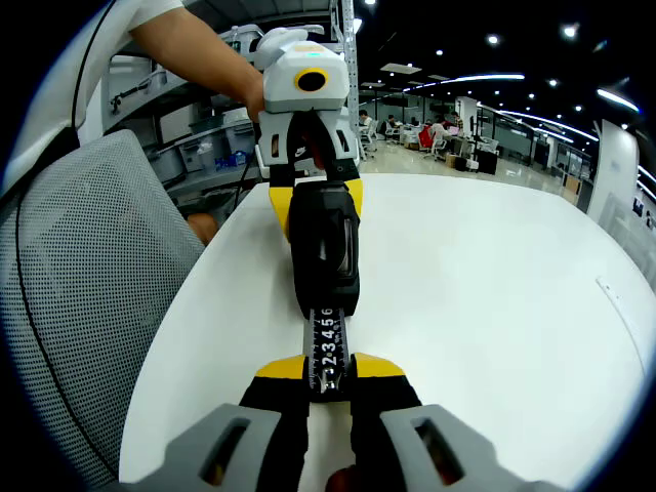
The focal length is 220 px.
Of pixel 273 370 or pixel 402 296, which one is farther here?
pixel 402 296

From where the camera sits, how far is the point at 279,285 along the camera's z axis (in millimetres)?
189

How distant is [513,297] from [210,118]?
1.60 metres

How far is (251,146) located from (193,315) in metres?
1.14

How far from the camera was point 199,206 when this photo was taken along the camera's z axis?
1.20 m

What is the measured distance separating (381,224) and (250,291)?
0.18 meters

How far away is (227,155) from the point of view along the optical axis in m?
1.04

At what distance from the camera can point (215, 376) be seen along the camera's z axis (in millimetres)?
113

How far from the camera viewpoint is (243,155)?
1011 mm

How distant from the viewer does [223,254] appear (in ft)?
0.77

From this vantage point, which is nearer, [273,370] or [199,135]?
[273,370]

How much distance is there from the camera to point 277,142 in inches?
6.81

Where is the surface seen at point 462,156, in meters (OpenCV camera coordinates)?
(2.590, -1.924, 3.407)

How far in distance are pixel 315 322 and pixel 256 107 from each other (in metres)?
0.21

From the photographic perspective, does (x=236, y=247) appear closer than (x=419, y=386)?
No

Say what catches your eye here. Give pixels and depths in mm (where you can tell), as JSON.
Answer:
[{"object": "case", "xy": [325, 244], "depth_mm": 136}, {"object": "mesh chair", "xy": [81, 298]}, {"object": "blade", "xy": [328, 343], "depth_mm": 125}]

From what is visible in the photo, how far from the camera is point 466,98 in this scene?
3.66 metres

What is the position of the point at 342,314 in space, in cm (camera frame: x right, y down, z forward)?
(0.8, 4.2, 14.6)
